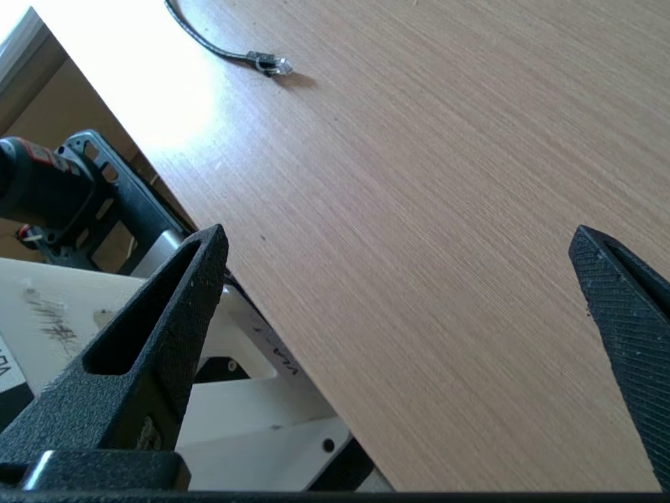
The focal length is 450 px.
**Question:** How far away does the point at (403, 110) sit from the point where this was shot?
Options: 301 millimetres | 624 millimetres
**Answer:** 301 millimetres

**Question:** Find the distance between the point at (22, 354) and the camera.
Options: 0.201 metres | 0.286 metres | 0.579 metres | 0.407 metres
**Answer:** 0.201 metres

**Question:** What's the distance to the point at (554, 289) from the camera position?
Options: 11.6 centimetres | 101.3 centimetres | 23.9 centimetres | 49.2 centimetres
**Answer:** 23.9 centimetres

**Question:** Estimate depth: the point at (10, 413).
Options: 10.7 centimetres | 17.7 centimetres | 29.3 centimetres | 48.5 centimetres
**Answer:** 17.7 centimetres

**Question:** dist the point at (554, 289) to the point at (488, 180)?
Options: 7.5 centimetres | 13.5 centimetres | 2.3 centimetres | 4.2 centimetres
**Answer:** 7.5 centimetres

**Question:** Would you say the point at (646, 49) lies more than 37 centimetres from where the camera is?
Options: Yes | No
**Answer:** No

